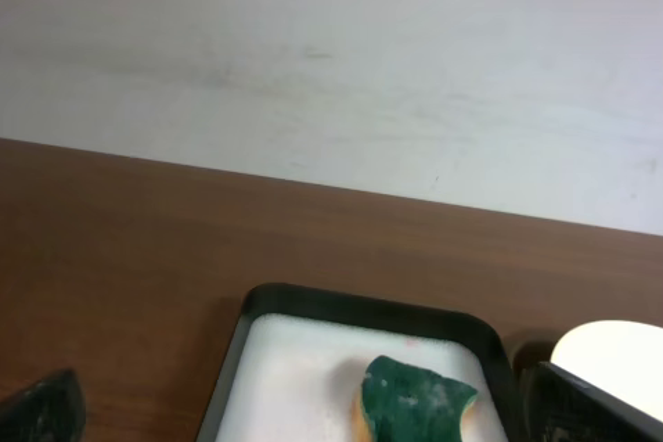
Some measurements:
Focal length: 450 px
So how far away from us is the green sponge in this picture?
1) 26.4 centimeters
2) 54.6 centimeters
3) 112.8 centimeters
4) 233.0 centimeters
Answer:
1
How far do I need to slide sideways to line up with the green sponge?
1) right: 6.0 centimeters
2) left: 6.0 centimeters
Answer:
1
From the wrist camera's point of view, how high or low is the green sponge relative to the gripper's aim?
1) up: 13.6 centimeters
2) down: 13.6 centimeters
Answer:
2
